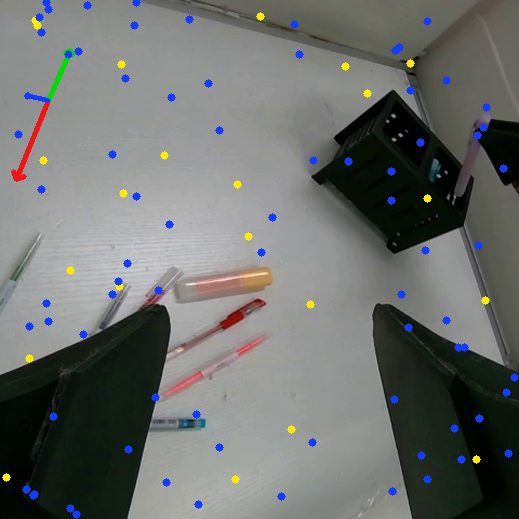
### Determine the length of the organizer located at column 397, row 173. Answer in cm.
22.4

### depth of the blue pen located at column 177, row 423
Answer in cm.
42.0

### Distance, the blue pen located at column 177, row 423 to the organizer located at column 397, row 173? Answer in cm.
40.5

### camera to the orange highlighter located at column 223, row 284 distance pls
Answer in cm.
48.3

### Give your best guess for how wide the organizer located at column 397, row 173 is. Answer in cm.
14.8

